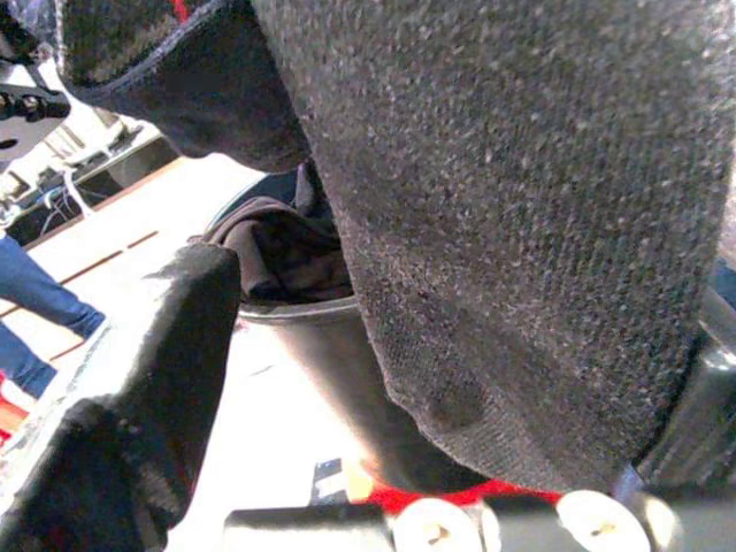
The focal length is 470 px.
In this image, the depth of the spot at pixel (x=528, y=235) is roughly 63 mm.
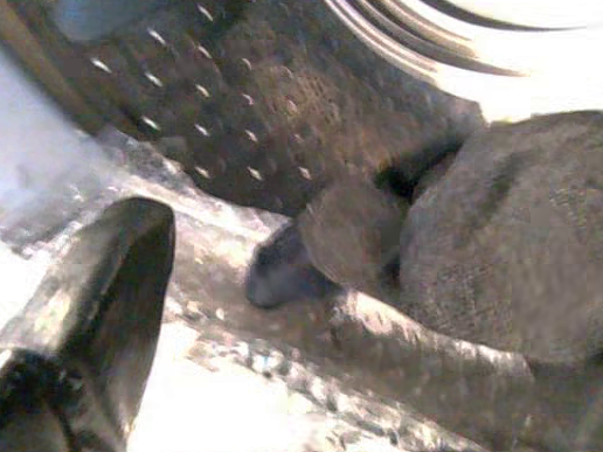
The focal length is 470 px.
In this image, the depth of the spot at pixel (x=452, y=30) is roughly 468 mm.
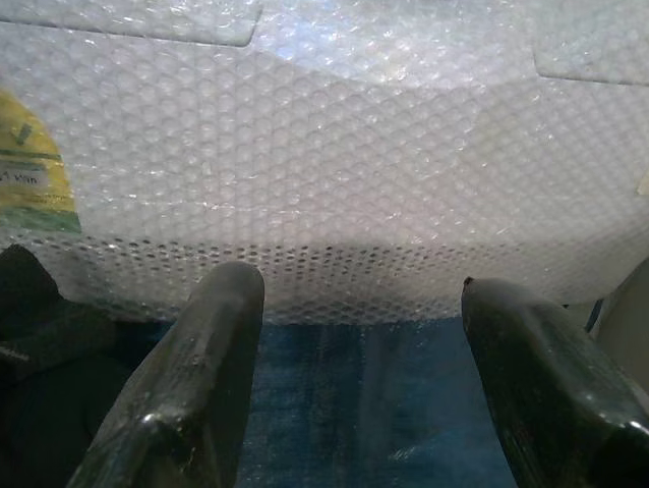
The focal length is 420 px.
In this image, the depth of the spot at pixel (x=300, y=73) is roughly 182 mm.
